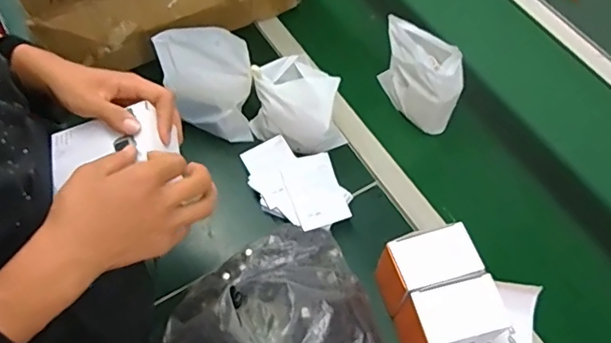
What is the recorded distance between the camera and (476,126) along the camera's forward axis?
105.6cm

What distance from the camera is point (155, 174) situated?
0.427 meters

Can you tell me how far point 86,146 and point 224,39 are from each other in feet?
0.988

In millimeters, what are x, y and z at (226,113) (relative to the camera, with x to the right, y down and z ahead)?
(-117, -84, 770)

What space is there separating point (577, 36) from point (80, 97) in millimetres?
862

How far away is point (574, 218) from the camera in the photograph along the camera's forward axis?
983 millimetres

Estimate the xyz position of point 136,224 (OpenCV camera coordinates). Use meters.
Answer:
(-0.135, 0.042, 0.411)

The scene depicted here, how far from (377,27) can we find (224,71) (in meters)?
0.426

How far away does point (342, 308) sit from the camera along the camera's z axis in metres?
0.639

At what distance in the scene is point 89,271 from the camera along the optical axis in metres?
0.397

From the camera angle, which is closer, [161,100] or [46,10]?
[161,100]

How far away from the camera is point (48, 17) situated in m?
0.732

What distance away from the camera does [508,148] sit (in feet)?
3.427

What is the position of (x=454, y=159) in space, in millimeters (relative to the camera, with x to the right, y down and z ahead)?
(302, -25, 1089)

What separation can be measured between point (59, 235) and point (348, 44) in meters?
0.790

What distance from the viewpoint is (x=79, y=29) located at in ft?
2.513

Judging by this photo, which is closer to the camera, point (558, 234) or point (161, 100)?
point (161, 100)

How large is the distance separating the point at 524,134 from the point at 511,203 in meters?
0.137

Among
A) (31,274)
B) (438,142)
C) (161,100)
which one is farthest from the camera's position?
(438,142)

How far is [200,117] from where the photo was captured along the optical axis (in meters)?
0.785

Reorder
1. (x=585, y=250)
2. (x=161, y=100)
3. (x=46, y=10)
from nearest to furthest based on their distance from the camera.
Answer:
(x=161, y=100)
(x=46, y=10)
(x=585, y=250)

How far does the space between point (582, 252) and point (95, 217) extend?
2.910 feet
